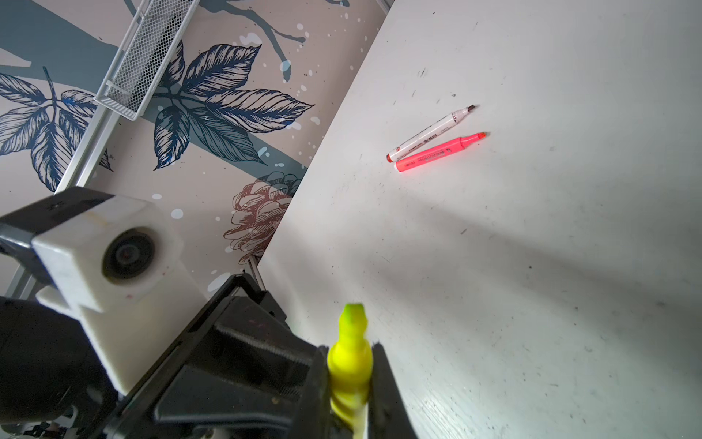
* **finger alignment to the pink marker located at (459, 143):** right: 13.5 centimeters; up: 2.6 centimeters
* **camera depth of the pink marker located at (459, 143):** 29.6 centimeters
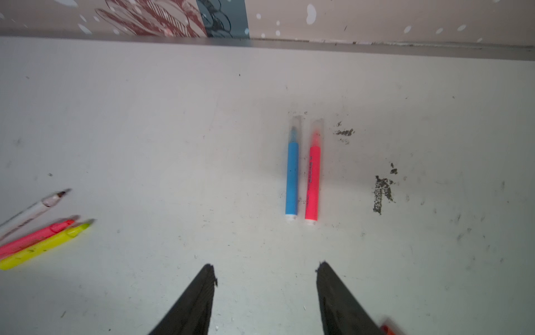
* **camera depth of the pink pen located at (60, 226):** 26.1 centimeters
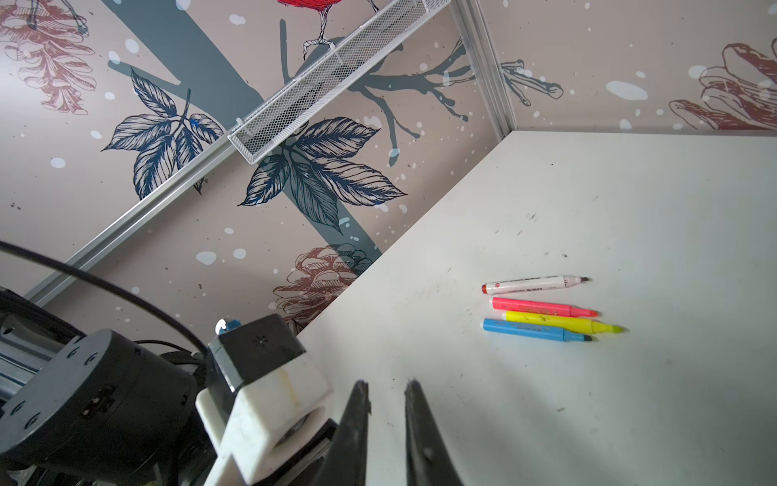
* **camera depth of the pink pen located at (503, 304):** 37.5 centimeters
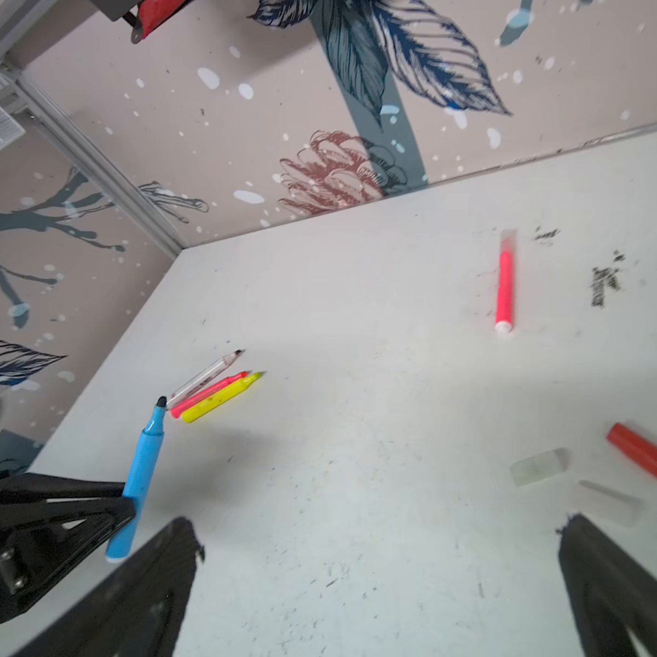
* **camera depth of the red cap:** 25.0 centimeters
